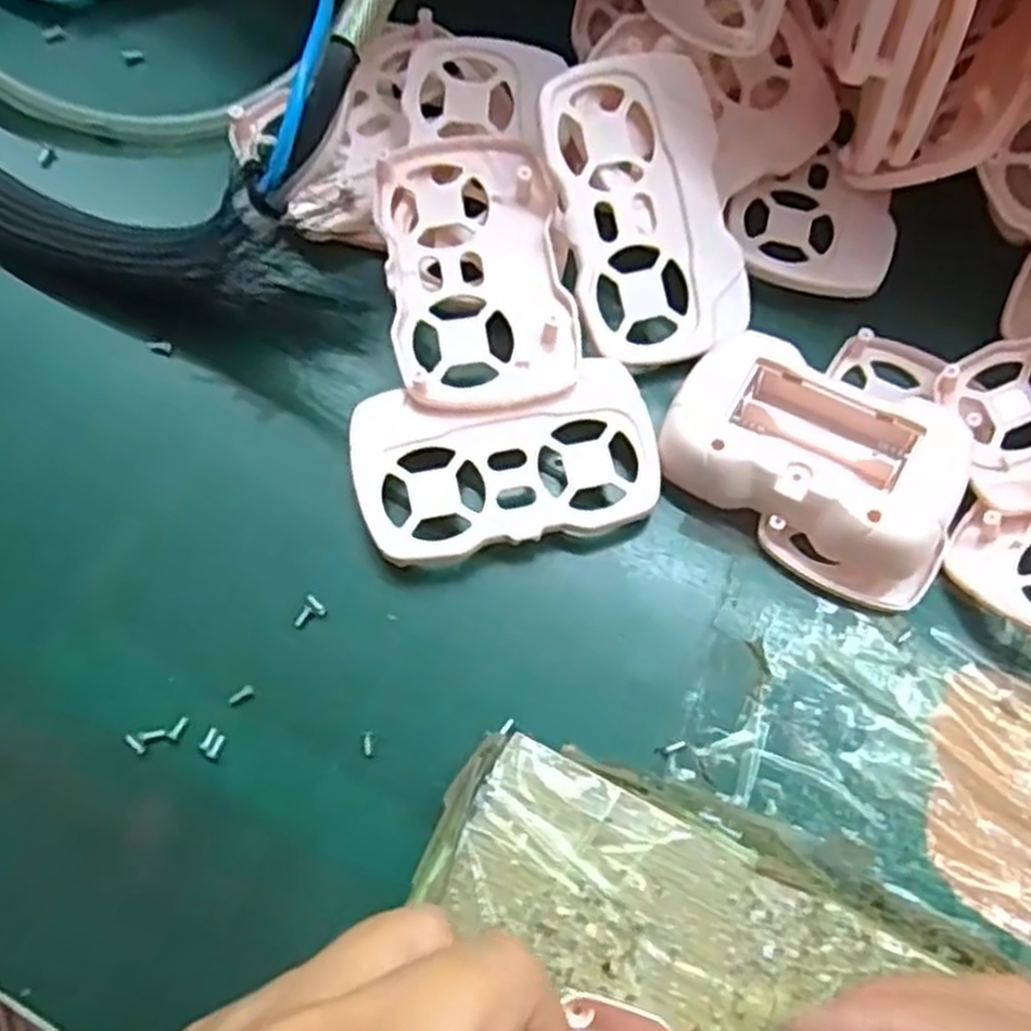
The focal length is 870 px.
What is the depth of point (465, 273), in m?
0.262
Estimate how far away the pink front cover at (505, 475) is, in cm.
26.2
